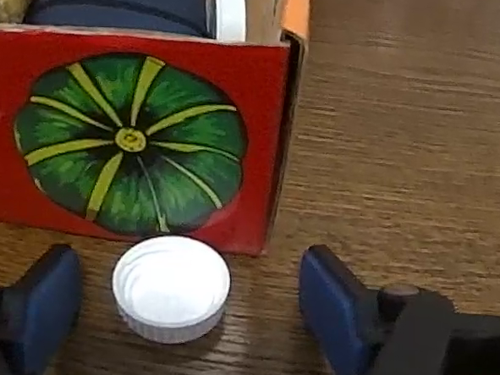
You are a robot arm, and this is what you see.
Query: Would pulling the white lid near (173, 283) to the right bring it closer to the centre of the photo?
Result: yes
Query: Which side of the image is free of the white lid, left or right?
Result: right
